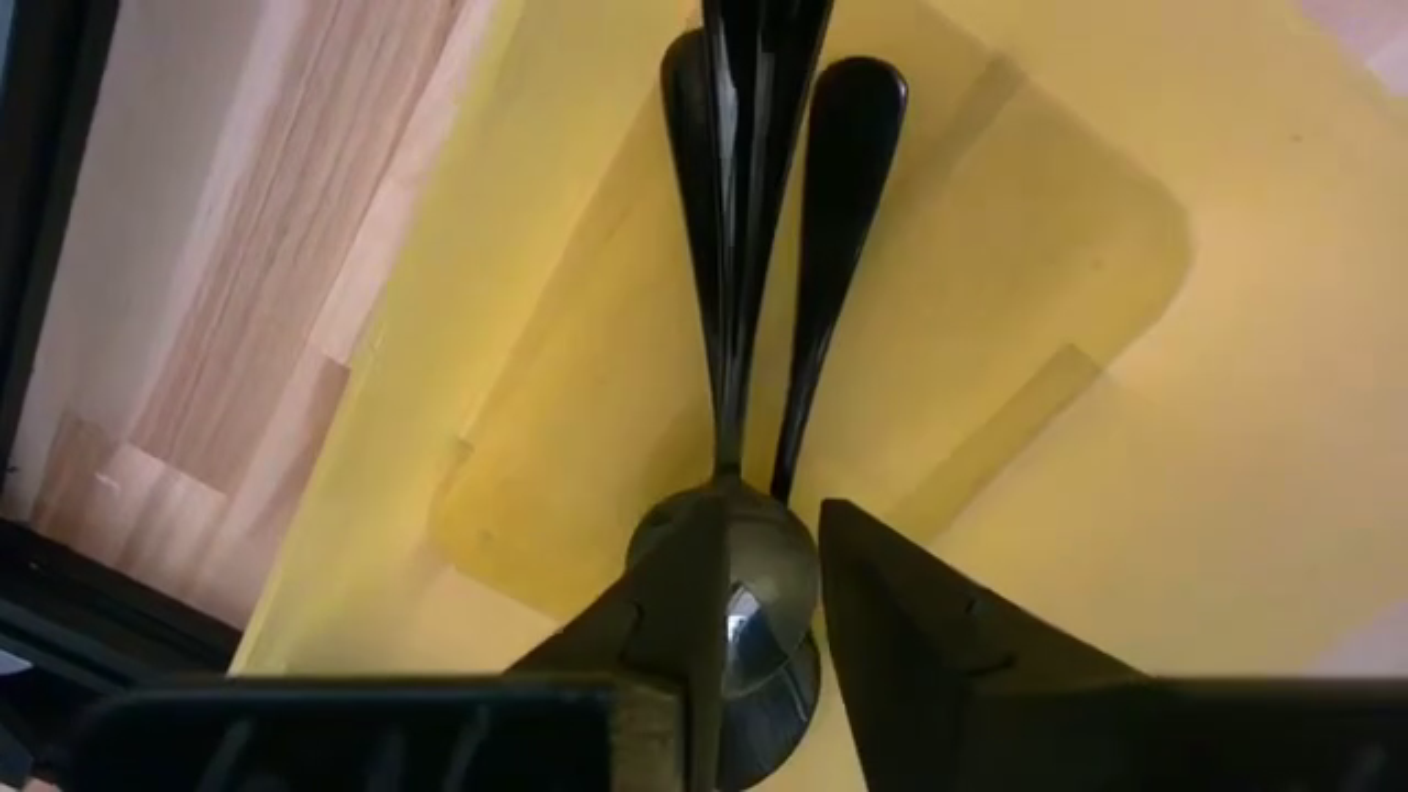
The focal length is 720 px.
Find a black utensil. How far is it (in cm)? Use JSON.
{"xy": [863, 91], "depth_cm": 12.3}
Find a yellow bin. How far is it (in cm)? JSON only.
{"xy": [1112, 414], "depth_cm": 15.4}
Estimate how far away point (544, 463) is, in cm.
17.0
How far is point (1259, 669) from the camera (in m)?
0.18
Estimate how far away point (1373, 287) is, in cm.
13.7
